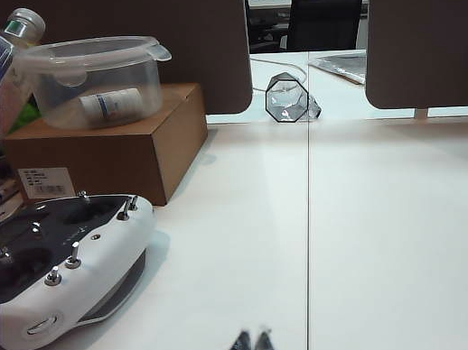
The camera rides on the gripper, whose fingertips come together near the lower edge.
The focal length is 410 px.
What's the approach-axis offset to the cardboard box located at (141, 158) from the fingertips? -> 346 mm
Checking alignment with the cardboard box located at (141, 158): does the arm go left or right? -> Left
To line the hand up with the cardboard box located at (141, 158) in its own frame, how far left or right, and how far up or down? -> 164 mm left / 116 mm down
